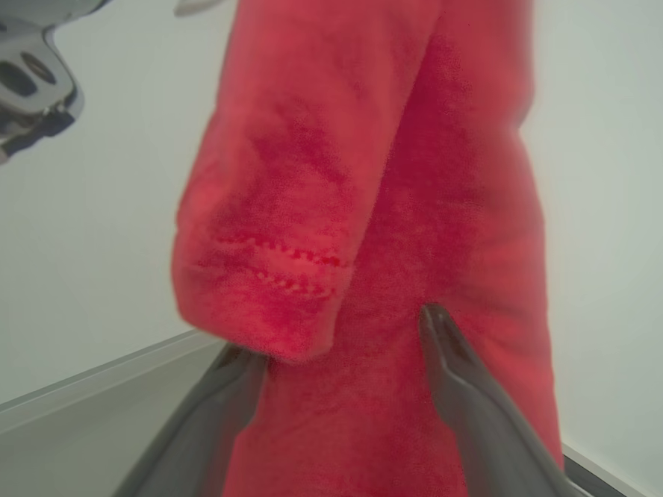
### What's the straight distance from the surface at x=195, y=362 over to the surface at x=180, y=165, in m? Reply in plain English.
The distance separating the surface at x=195, y=362 and the surface at x=180, y=165 is roughly 0.431 meters.

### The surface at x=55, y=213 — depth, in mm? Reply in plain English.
Measured from the camera, the surface at x=55, y=213 is 556 millimeters away.

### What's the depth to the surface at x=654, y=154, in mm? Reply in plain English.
The depth of the surface at x=654, y=154 is 471 millimeters.

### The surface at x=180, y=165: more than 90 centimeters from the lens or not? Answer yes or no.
No

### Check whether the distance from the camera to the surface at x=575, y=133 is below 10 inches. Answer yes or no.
No

